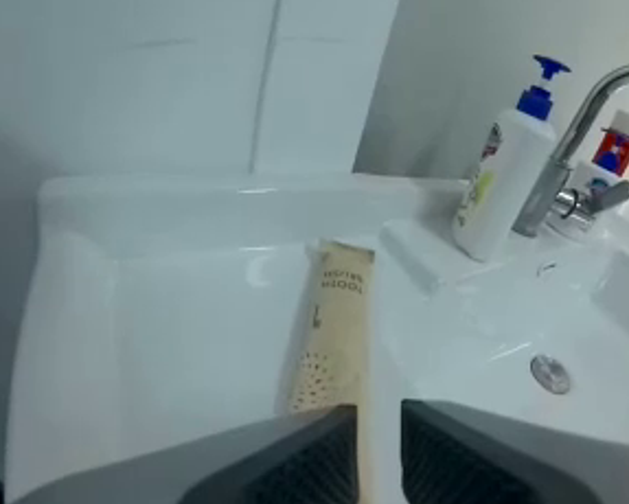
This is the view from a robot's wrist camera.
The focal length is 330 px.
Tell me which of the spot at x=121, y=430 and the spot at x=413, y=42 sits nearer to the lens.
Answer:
the spot at x=121, y=430
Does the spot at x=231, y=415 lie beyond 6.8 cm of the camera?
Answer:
yes
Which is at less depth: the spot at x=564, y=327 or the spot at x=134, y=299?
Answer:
the spot at x=134, y=299
